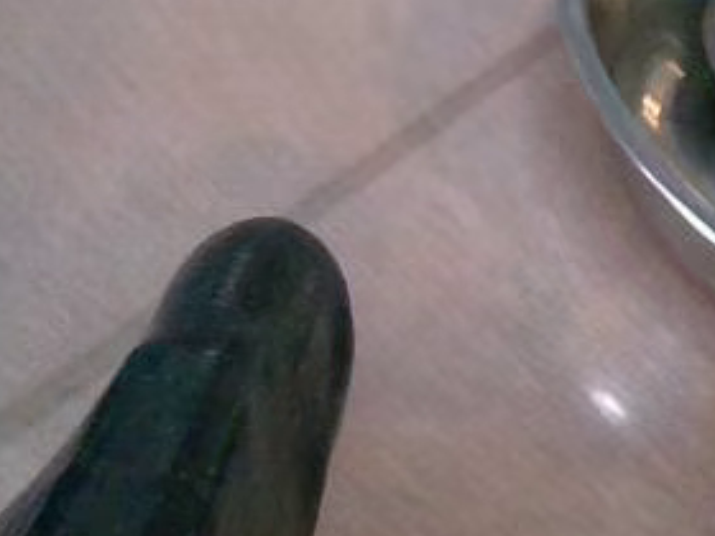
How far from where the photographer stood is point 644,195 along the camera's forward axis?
0.551 feet

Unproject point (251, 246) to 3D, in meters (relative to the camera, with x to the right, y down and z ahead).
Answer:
(-0.009, -0.002, 0.096)

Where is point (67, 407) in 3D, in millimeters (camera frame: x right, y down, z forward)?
(-39, 19, 149)

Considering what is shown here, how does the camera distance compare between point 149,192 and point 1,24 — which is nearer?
point 149,192

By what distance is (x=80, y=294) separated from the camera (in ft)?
0.53

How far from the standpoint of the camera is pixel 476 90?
0.21 metres

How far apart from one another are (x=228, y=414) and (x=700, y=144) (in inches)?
6.02

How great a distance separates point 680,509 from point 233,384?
0.311ft

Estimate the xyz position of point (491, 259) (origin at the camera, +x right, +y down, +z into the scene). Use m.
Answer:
(0.023, -0.002, 0.176)

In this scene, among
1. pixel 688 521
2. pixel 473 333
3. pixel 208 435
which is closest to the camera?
pixel 208 435

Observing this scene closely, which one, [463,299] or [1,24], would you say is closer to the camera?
[463,299]

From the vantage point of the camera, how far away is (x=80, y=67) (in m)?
0.20

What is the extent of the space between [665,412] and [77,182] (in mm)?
102

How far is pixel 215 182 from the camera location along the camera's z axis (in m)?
0.18

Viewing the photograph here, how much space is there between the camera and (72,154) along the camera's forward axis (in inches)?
7.11

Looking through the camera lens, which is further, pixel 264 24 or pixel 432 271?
pixel 264 24

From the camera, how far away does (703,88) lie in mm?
208

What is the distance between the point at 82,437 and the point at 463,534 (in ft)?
0.26

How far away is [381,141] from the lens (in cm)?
19.2

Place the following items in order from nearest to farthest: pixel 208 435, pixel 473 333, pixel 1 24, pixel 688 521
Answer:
pixel 208 435 < pixel 688 521 < pixel 473 333 < pixel 1 24

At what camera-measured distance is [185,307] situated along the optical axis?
8.6cm

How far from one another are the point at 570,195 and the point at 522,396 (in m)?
0.05

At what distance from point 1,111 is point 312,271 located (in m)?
0.11
